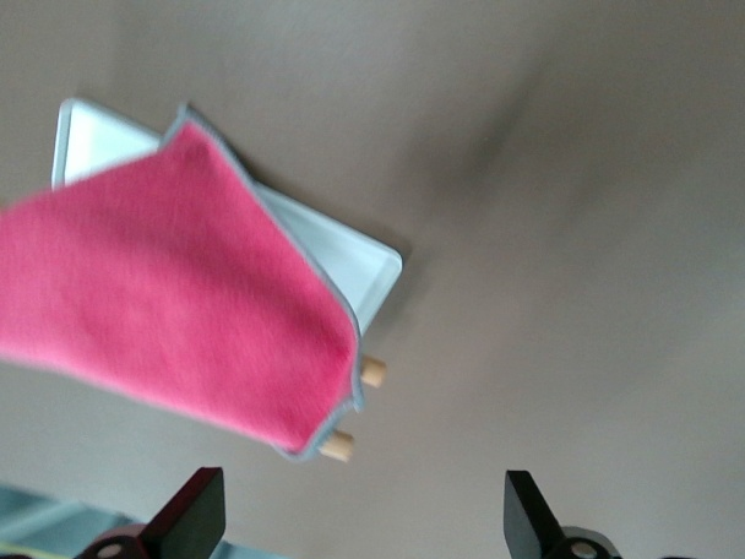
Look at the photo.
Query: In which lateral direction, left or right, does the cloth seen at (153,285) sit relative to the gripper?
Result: left
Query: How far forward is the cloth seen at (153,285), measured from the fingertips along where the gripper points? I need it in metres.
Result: 0.086
